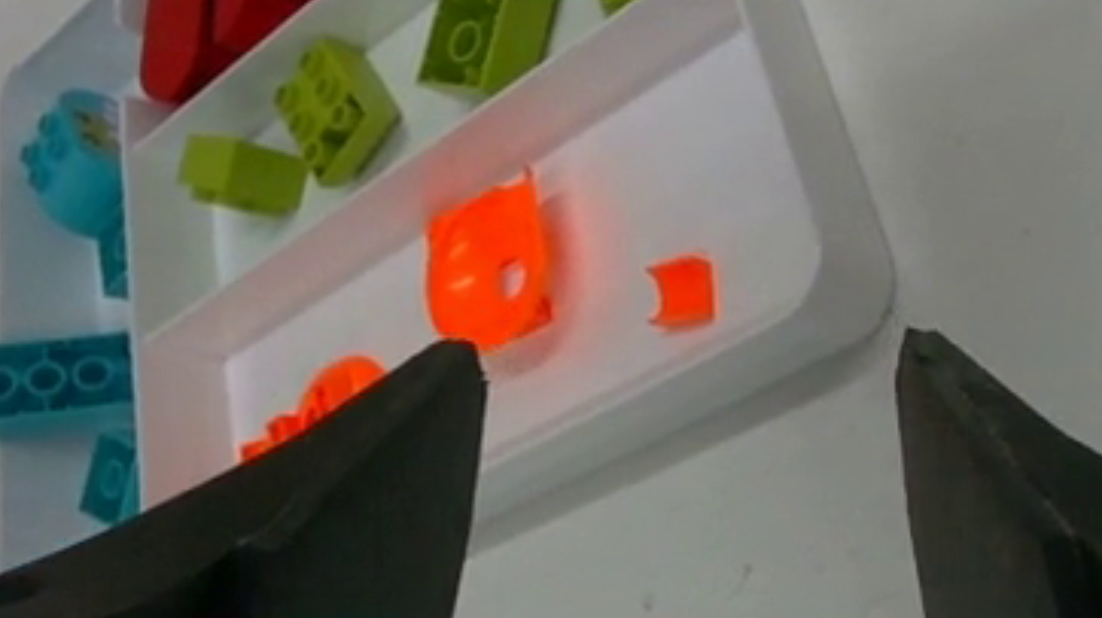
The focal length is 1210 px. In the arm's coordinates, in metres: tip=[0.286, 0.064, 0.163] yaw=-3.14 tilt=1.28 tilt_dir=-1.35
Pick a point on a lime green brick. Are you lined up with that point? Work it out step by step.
Lime green brick: at (497, 7)
Going straight down, the gripper lands at: (1100, 469)
Offset right in the image: about -0.160 m
Offset up in the image: about 0.149 m
Image right, in the arm's axes = (cos(yaw), sin(yaw)) = (cos(-3.14), sin(-3.14)) = (-1.000, -0.002)
Image up, in the arm's axes = (-sin(yaw), cos(yaw)) = (0.002, -1.000)
Move = offset right * image right + offset up * image up = -0.160 * (-1.000, -0.002) + 0.149 * (0.002, -1.000) = (0.160, -0.149) m
New position = tip + move = (0.286, 0.064) + (0.160, -0.149) = (0.446, -0.085) m
Length of the move = sqrt(0.160^2 + (-0.149)^2) = 0.219 m
Lined up (within 0.02 m)? 0.219 >= 0.02, so no
